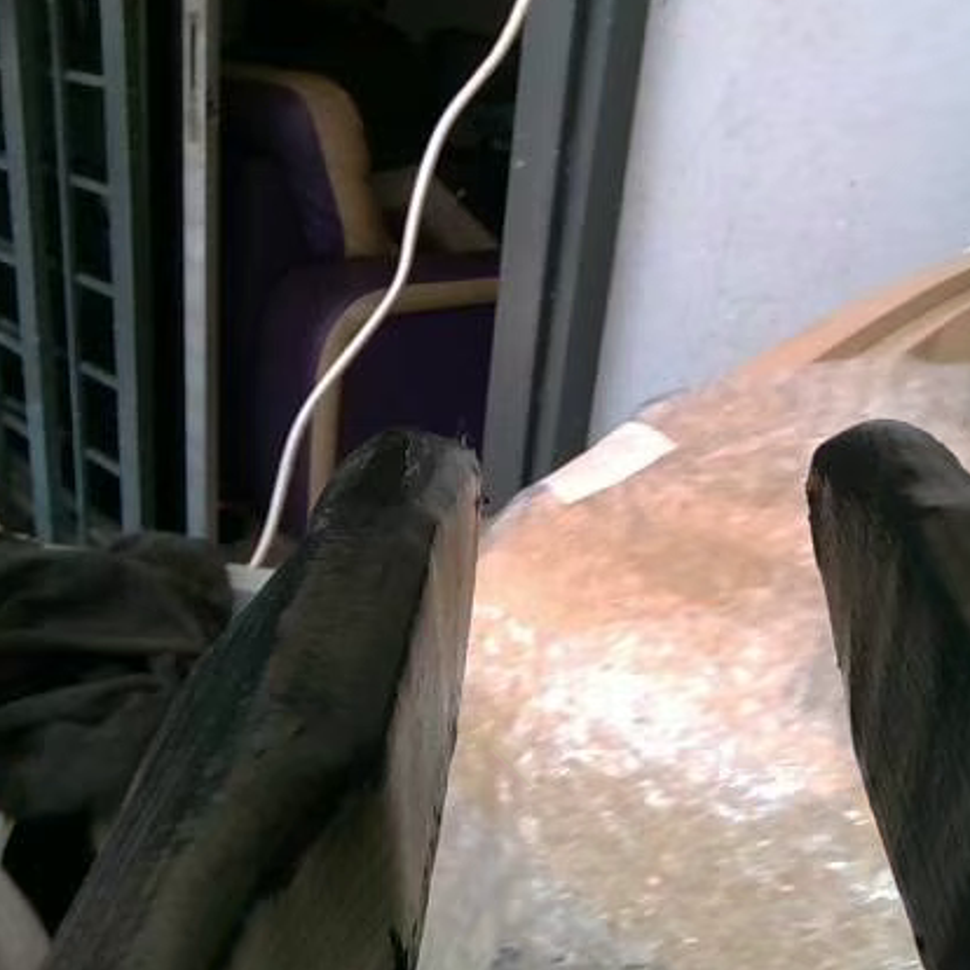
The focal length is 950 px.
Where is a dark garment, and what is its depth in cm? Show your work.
Position in the image: (87, 636)
Edges: (57, 815), (80, 548)
Span in the image = √((80 - 57)² + (815 - 548)²) = 268 px
True span ≈ 12.0 cm
Depth = focal length × true span / span in the image = 950 × 12.0 / 268 = 42.5 cm
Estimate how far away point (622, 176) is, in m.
0.809
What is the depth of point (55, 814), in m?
0.372
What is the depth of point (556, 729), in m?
0.208
